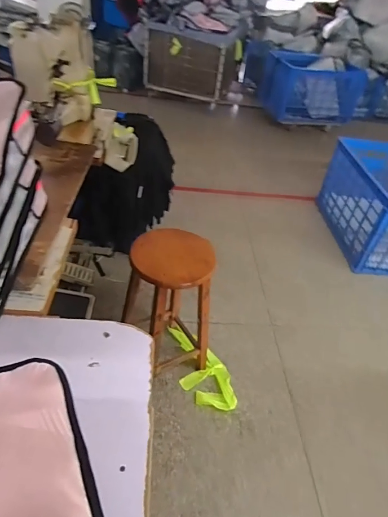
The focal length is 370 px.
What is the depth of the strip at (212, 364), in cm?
151.0
